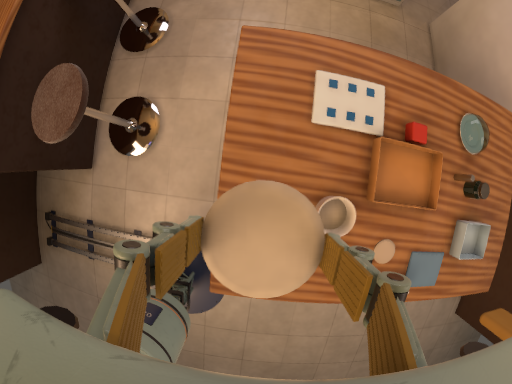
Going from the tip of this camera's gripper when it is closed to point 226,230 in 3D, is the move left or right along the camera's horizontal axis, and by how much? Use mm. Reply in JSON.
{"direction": "left", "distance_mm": 31}

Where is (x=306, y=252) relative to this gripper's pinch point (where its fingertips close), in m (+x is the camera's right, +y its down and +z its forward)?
(0.039, 0.006, 0.010)

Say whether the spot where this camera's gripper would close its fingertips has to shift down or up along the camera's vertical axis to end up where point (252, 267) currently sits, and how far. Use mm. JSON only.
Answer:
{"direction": "down", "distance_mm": 19}

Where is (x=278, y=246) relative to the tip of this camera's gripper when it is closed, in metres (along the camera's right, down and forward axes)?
(0.014, 0.000, 0.011)

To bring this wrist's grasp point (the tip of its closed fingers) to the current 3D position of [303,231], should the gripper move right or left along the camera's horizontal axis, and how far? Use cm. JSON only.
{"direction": "right", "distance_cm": 3.5}

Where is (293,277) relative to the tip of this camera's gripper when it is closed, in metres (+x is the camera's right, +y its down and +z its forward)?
(0.028, 0.029, 0.013)

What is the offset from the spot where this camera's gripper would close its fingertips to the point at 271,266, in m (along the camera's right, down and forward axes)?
(0.008, 0.018, 0.013)

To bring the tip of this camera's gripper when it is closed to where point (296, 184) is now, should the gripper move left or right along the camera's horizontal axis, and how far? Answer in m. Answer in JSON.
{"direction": "right", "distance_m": 0.104}

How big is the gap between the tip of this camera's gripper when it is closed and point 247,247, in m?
0.02

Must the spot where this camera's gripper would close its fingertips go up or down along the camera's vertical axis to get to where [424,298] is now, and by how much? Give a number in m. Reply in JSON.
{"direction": "down", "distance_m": 0.343}

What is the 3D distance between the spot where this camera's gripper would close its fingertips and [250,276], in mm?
33

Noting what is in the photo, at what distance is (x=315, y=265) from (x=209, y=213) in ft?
0.34

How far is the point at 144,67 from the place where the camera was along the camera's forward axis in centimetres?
145.1

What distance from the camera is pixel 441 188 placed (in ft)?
2.12

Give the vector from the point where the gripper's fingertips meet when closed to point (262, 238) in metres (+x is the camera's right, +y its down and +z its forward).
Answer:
(0.000, -0.008, 0.011)

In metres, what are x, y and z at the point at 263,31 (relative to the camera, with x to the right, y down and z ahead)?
(0.022, -0.474, 0.612)

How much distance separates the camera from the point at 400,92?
2.038 feet

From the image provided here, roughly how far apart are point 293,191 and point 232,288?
10.4cm

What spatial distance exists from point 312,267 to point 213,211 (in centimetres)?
10.0

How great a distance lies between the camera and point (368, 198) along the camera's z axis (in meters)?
0.63
